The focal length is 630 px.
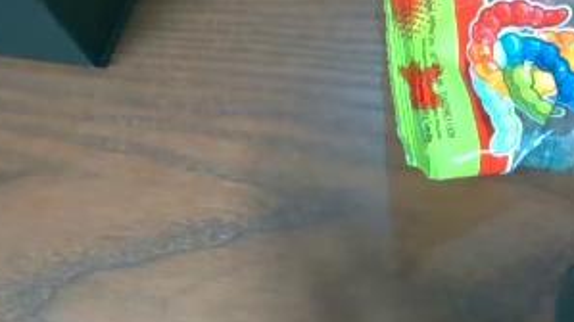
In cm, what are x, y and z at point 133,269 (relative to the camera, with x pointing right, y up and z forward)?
(-4.9, -3.4, 19.9)

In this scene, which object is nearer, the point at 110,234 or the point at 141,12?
the point at 110,234

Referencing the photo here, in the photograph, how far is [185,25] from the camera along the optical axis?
23.4 cm

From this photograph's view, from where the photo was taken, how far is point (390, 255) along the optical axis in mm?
189

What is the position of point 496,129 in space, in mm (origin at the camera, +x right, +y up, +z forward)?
(58, 9, 180)

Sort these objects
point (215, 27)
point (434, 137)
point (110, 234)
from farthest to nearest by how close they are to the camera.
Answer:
1. point (215, 27)
2. point (110, 234)
3. point (434, 137)

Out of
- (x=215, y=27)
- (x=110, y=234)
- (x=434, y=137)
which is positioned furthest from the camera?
(x=215, y=27)

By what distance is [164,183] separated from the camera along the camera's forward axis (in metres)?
0.209

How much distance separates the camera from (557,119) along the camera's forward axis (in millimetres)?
179

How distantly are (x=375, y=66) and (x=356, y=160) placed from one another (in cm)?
3.5

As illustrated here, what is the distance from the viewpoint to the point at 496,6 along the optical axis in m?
0.190

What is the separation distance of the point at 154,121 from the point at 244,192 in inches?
1.73

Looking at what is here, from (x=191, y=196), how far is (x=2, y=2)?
89 millimetres

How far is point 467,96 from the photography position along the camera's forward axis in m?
0.184

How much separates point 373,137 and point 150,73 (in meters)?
0.085

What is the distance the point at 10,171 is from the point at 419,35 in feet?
0.491

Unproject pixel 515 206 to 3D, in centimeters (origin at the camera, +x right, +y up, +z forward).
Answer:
(6.6, -1.3, 19.0)

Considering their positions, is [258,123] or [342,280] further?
[258,123]

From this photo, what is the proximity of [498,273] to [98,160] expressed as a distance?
5.24 inches

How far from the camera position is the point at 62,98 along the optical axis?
0.753 feet

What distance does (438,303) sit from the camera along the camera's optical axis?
0.598ft

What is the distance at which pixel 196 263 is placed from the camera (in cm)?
19.7

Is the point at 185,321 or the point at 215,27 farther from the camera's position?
the point at 215,27
